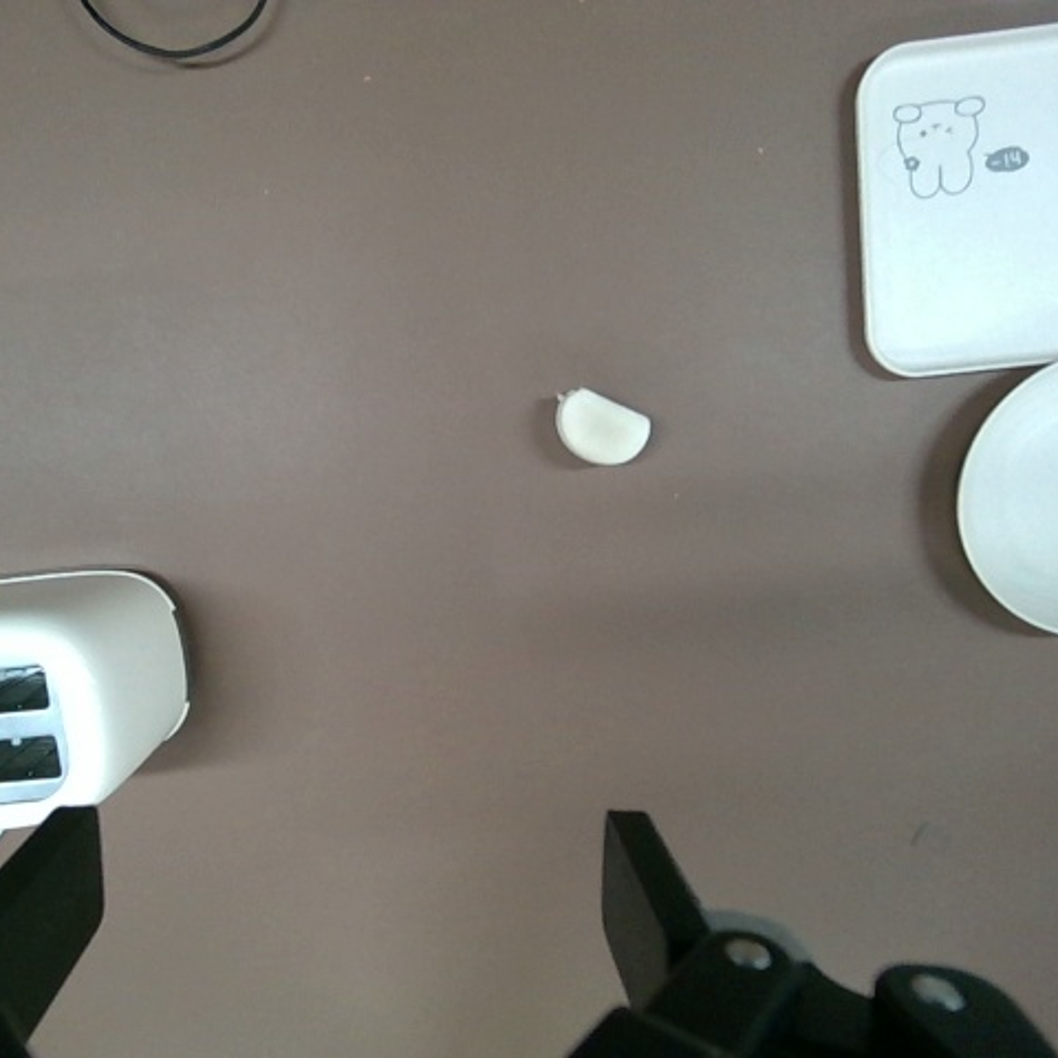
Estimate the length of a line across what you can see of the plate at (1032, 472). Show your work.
Physical size ≈ 17.1 cm
Edges: (1031, 378), (1031, 622)
Size in the image = 622 - 378 = 244 px
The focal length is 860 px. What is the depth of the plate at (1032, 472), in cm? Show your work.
Distance from the camera = focal length * physical size / size in the image = 860 * 17.1 / 244 = 60.3 cm
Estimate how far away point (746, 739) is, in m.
0.639
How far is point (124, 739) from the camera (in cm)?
52.0
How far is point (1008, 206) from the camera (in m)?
0.581
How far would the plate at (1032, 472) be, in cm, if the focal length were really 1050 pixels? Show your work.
Distance from the camera = focal length * physical size / size in the image = 1050 * 17.1 / 244 = 73.6 cm
